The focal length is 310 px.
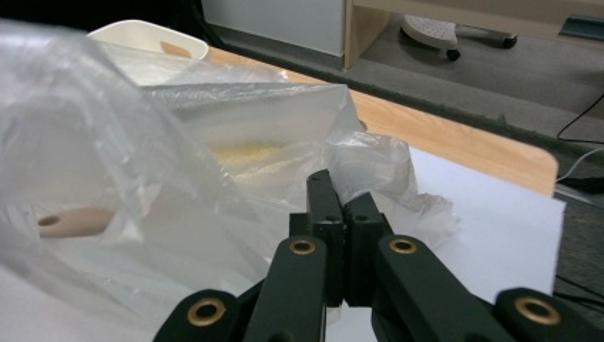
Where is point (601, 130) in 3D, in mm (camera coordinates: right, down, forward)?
(1208, -163, 1239)

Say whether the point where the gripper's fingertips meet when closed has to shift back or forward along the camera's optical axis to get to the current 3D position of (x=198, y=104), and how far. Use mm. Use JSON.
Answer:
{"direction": "forward", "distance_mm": 42}

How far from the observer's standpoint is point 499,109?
4.459ft

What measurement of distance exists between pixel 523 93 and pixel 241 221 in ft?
5.592

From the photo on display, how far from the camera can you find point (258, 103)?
0.521 feet

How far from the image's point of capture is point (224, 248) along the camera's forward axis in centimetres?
14.0

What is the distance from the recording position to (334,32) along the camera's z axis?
1.514 m

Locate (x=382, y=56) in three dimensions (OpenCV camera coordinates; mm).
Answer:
(445, -629, 1697)

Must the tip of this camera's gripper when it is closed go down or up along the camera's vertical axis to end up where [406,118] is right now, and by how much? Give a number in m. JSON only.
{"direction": "up", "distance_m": 0.081}

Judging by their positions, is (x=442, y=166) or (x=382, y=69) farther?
(x=382, y=69)

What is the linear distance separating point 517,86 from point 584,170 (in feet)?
1.726

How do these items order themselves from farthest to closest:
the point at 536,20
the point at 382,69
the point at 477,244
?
the point at 382,69 > the point at 536,20 > the point at 477,244

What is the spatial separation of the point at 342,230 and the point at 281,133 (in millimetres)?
96

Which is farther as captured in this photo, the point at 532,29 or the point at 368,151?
the point at 532,29

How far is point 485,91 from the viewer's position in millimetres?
1444

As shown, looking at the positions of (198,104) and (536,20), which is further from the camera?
(536,20)

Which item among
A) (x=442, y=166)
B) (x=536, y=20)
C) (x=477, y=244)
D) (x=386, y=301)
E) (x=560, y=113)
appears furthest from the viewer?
(x=560, y=113)

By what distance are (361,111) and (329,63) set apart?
1.281 m

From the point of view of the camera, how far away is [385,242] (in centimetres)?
7.0

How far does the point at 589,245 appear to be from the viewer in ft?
3.139

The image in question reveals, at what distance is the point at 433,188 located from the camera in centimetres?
33.8

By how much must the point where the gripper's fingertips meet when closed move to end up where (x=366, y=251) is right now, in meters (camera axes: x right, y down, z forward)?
(0.007, 0.014, -0.035)

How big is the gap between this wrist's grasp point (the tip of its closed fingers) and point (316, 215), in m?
0.032

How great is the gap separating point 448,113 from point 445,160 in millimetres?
1133

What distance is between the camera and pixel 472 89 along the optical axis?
1.461m

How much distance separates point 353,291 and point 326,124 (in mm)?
104

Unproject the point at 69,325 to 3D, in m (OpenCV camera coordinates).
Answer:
(-0.198, 0.132, 0.262)
